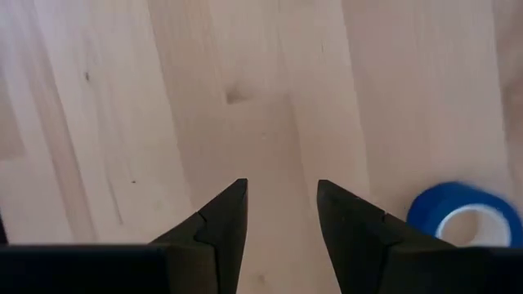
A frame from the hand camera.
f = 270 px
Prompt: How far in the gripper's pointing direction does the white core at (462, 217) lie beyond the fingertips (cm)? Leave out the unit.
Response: 6.3

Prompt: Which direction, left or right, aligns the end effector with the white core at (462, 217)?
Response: right

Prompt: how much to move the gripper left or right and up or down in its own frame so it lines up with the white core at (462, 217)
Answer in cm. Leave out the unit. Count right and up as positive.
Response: (13.5, -5.8)

